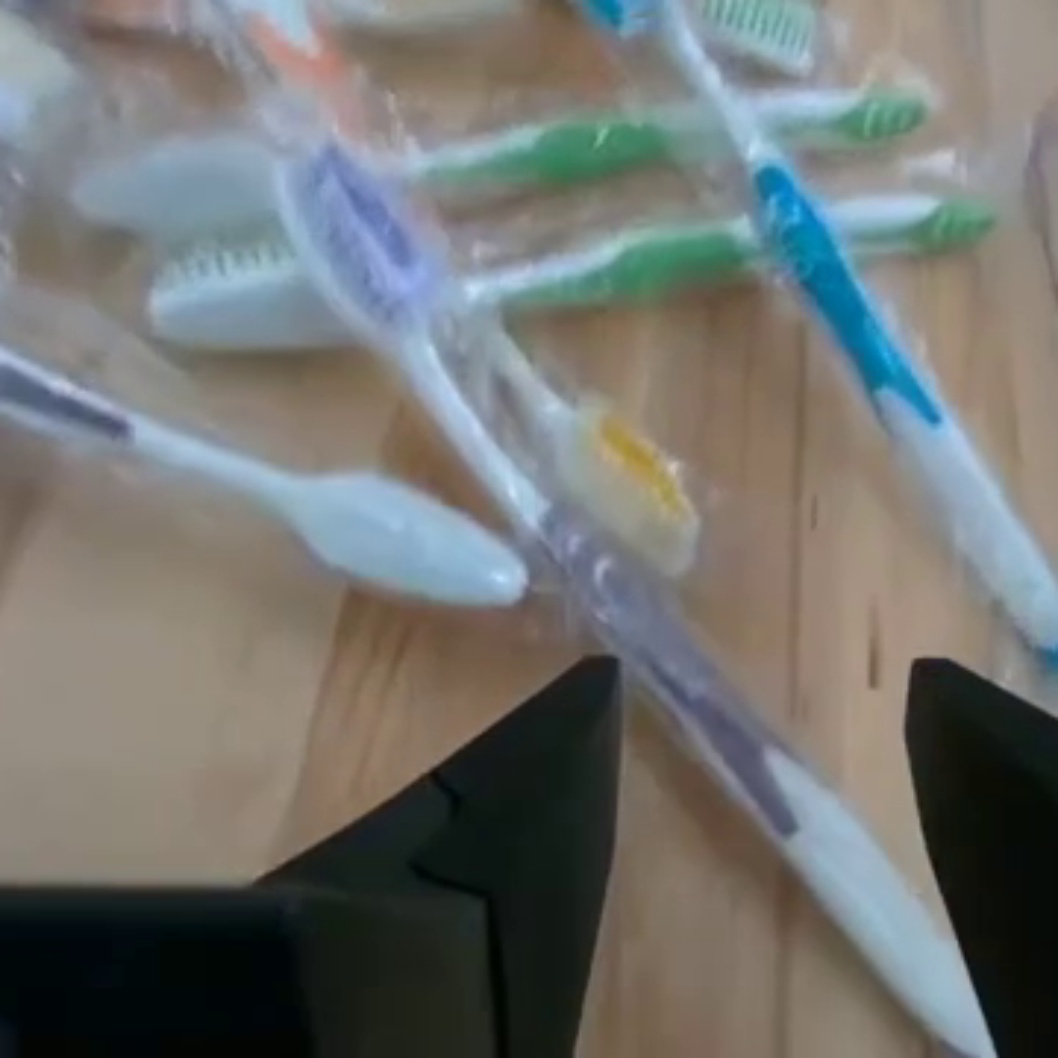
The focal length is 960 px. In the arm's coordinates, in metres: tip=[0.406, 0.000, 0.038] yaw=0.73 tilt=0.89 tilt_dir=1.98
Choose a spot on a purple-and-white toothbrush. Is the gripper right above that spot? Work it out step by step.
Purple-and-white toothbrush: at (677, 662)
Going straight down, the gripper lands at: (629, 783)
Gap right in the image ≈ 0.007 m
Gap up in the image ≈ 0.019 m
Image right, in the arm's axes = (cos(yaw), sin(yaw)) = (cos(0.73), sin(0.73)) = (0.745, 0.667)
Image up, in the arm's axes = (-sin(yaw), cos(yaw)) = (-0.667, 0.745)
Move = gap right * image right + gap up * image up = 0.007 * (0.745, 0.667) + 0.019 * (-0.667, 0.745) = (-0.007, 0.019) m
Goal = tip + move = (0.406, 0.000) + (-0.007, 0.019) = (0.399, 0.019) m
Length of the move = sqrt((-0.007)^2 + 0.019^2) = 0.02025 m
Lined up (within 0.02 m)? 0.02025 >= 0.02, so no
